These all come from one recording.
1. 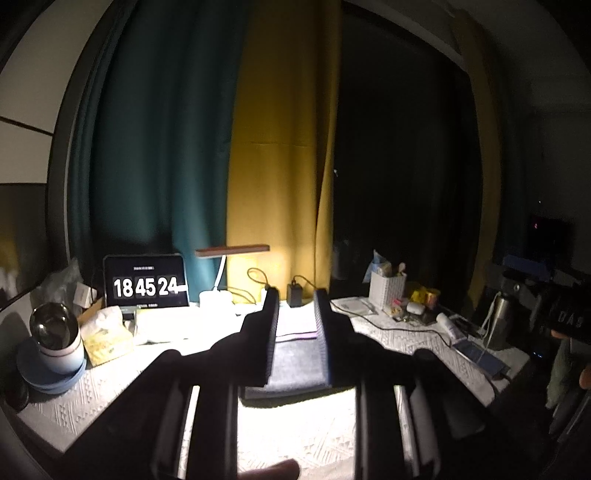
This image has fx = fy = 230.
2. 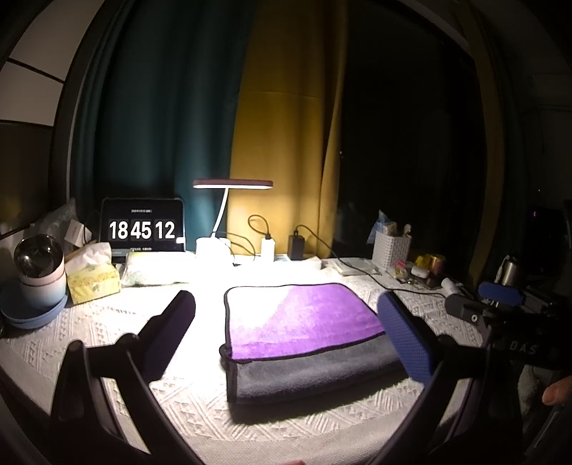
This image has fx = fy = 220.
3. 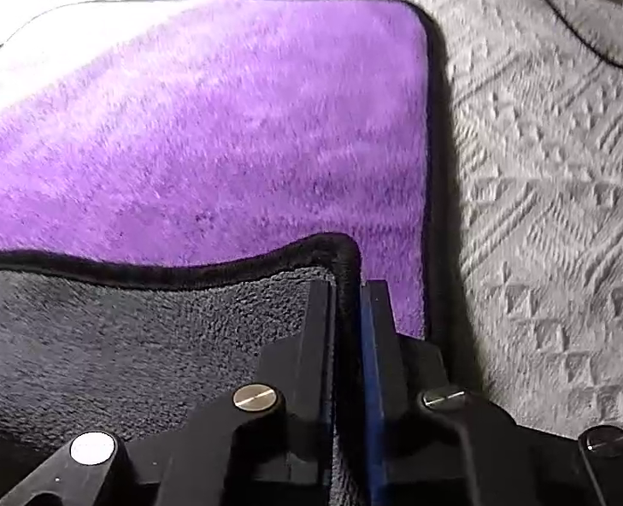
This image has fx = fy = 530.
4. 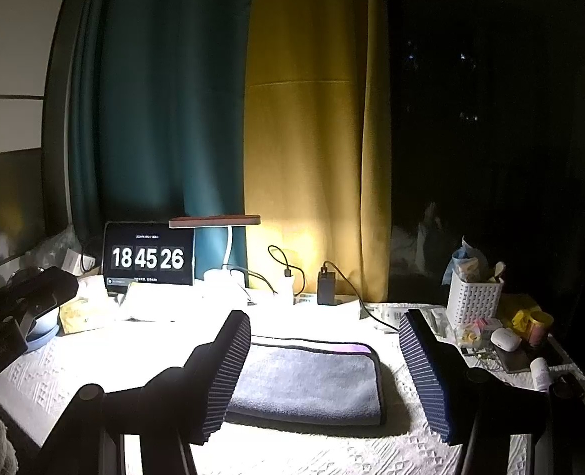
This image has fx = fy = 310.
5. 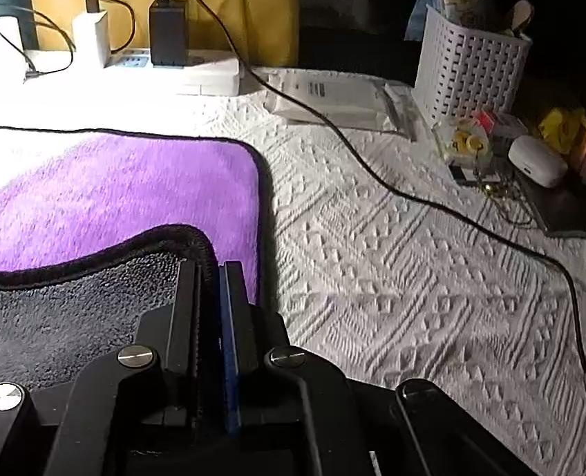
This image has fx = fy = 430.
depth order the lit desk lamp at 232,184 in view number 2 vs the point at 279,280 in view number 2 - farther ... The point at 279,280 in view number 2
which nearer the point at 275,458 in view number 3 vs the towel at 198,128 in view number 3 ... The point at 275,458 in view number 3
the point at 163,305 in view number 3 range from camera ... 17.5 centimetres
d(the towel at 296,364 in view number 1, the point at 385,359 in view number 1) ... 41.7 centimetres
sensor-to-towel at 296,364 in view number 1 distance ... 42.3 centimetres
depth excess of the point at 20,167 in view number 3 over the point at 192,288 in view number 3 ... 4.7 centimetres
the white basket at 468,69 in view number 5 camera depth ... 37.0 centimetres
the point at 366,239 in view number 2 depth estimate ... 73.1 centimetres
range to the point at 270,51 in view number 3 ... 27.3 centimetres
